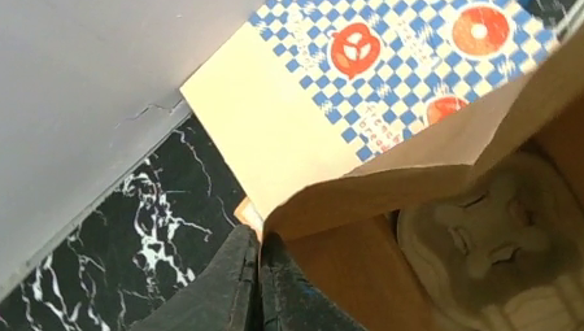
Depth ordering question: point (77, 133) in front of point (158, 319) relative to the camera? Reply YES or NO.
NO.
Straight-line distance, point (77, 133) to point (46, 248)?
Approx. 16.8 centimeters.
Guess how far point (46, 248) is from the lens.
Approx. 63.8 centimeters.
